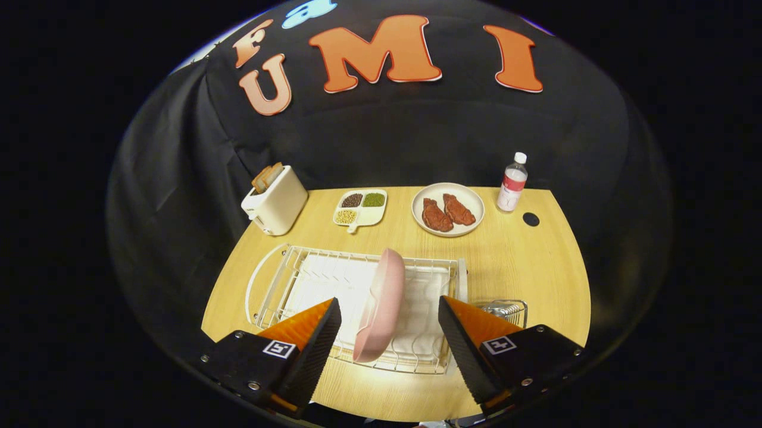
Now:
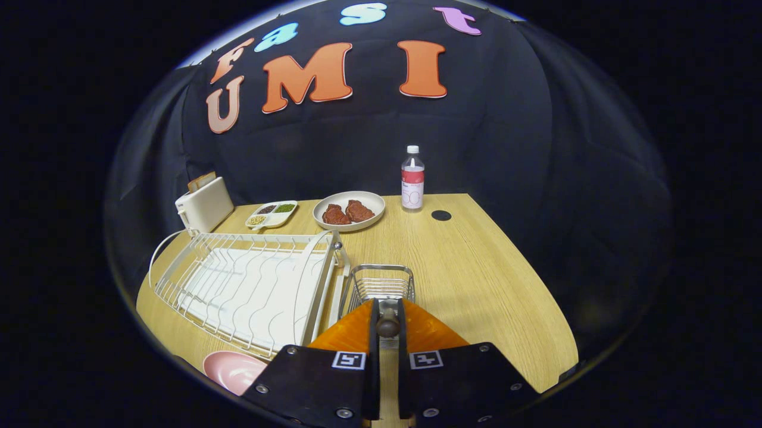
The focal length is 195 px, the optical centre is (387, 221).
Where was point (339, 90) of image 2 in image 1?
[425, 70]
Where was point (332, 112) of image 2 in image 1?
[416, 94]
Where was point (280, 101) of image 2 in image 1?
[348, 80]
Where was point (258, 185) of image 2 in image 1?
[329, 167]
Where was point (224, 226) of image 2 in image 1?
[302, 219]
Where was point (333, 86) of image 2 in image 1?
[416, 65]
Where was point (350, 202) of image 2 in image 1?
[445, 197]
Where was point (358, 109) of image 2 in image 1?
[447, 93]
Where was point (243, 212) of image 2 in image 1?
[321, 200]
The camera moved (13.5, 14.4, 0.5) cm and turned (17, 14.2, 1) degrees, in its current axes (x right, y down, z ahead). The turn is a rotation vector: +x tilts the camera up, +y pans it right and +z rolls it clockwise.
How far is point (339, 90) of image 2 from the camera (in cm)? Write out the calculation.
In image 1: (425, 70)
Lens distortion: too large to triangulate
Estimated depth: about 46.3 cm
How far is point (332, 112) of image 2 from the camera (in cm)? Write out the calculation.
In image 1: (416, 94)
Lens distortion: too large to triangulate
Estimated depth: about 51.3 cm
